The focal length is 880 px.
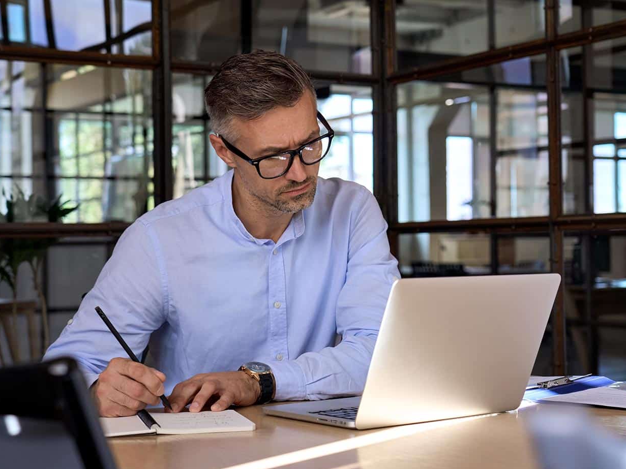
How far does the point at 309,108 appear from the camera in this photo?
6.44 feet

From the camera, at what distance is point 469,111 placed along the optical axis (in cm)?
371

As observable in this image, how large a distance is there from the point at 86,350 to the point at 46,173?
175 centimetres

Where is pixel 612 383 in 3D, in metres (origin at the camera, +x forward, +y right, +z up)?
(1.84, 0.63, -0.31)

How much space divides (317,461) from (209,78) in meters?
2.67

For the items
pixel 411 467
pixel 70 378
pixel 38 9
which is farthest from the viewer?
pixel 38 9

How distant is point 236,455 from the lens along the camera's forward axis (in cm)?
122

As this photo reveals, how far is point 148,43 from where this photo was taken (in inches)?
140

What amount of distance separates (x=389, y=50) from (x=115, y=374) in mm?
2747

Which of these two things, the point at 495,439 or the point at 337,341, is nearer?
the point at 495,439

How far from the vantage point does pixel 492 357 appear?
1.42 m

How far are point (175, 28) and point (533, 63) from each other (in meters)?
1.44

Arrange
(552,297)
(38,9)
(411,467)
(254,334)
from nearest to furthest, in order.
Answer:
(411,467) → (552,297) → (254,334) → (38,9)

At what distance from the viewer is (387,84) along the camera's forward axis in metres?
3.95

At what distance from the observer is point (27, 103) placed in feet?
11.1

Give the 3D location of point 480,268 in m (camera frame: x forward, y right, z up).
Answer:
(3.63, 0.69, -0.14)

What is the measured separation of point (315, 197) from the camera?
2201 millimetres

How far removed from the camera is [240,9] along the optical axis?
147 inches

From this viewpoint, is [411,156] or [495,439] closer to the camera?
[495,439]

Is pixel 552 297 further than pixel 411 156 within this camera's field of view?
No

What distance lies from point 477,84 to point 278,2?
936mm

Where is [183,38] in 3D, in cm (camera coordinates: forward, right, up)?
(360, -53, 80)

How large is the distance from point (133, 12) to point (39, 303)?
3.99ft
